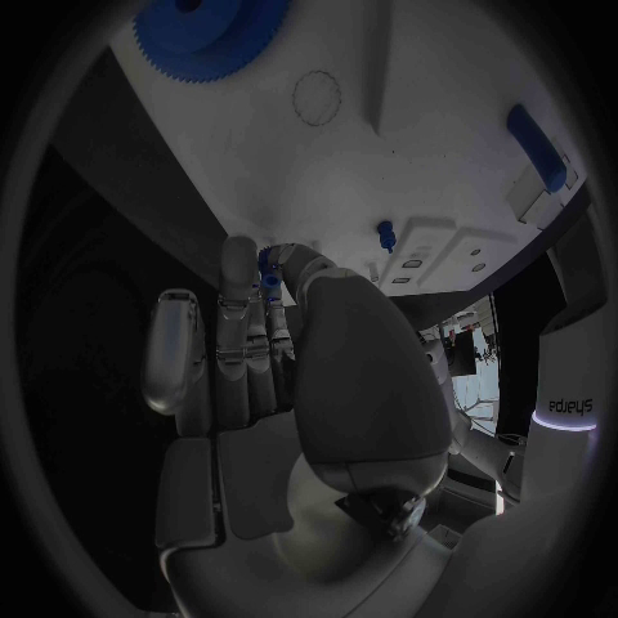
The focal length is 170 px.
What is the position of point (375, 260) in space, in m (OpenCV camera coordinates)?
(0.080, -0.044, 0.187)

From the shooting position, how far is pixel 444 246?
14.7 centimetres

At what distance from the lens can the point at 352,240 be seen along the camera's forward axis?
6.18 inches

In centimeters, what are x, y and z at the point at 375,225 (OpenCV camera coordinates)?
(6.2, -5.9, 13.9)

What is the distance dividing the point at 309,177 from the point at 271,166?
0.03 m

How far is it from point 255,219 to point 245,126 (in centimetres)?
6.5

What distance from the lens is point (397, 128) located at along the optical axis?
0.215 feet

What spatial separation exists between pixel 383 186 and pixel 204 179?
0.12 meters

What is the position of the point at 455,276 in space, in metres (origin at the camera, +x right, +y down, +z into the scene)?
(0.226, -0.040, 0.203)

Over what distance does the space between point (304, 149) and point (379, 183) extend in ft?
0.18

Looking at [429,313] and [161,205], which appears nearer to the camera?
[161,205]

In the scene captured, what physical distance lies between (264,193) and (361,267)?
13.5 centimetres

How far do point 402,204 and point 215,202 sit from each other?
0.14 metres

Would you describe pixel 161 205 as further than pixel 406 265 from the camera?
No

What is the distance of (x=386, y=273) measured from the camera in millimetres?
198

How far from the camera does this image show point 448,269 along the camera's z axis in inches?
7.34

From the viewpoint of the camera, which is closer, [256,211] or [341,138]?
[341,138]

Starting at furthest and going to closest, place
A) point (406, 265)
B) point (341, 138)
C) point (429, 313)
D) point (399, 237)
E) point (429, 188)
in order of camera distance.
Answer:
point (429, 313) > point (406, 265) > point (399, 237) > point (429, 188) > point (341, 138)

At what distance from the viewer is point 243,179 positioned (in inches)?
3.82

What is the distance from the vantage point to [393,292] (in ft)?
0.85

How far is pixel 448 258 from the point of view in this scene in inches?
6.33

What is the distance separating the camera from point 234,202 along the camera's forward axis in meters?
0.11

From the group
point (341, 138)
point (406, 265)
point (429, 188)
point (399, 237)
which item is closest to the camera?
point (341, 138)
